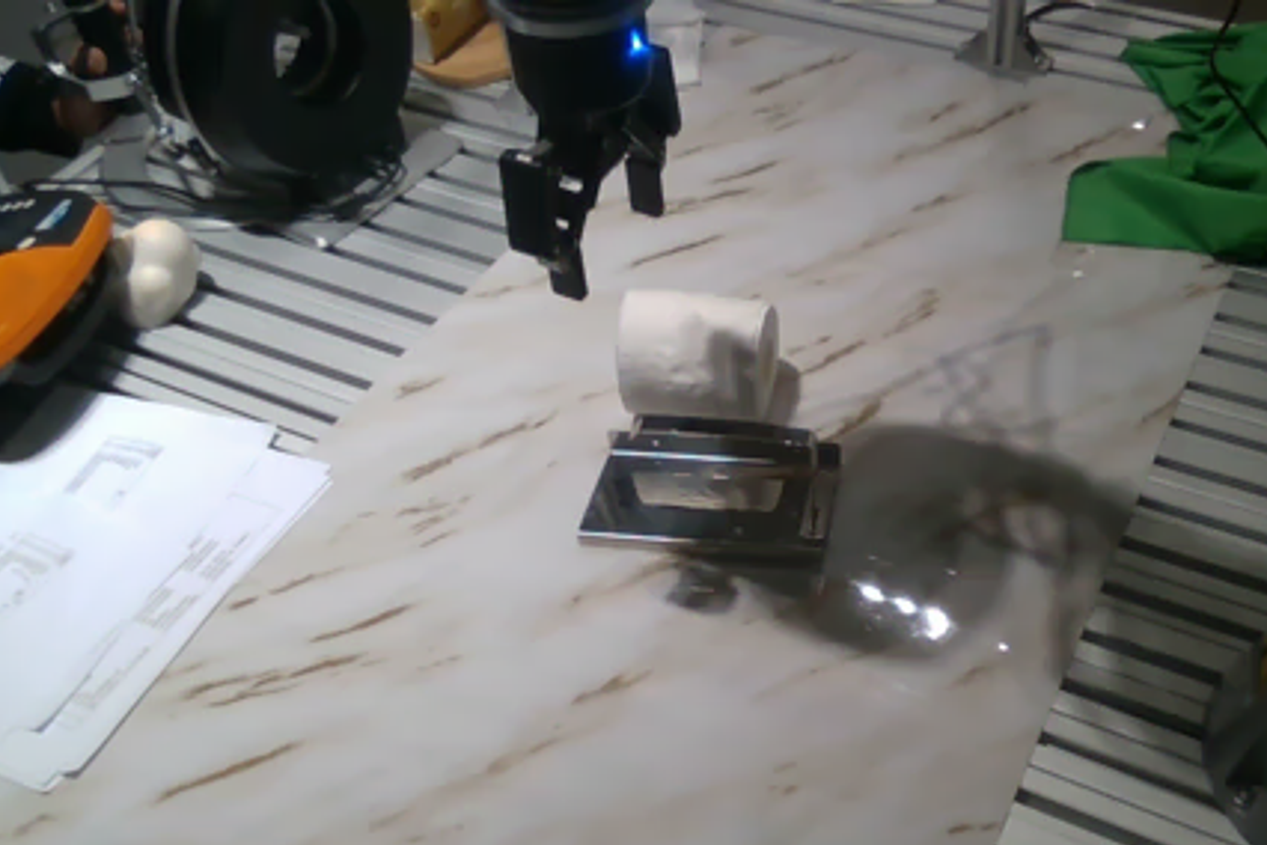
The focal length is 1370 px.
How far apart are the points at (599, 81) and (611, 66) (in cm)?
1.0
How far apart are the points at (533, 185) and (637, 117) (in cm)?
8.8
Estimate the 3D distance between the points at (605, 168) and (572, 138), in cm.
4.2
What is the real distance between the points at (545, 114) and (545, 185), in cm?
4.0
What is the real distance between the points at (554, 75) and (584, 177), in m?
0.06
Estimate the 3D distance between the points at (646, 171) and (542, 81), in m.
0.13
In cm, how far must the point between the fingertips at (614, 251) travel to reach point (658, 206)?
4.5
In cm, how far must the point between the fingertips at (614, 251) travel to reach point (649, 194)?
4.6
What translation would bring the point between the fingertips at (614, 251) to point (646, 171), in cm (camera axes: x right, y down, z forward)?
2.0, -5.0, 0.1
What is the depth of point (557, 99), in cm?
72.7
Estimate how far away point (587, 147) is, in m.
0.76
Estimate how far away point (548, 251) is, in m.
0.76
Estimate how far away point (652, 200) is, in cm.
85.9
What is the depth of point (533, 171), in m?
0.73
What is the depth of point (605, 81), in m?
0.72
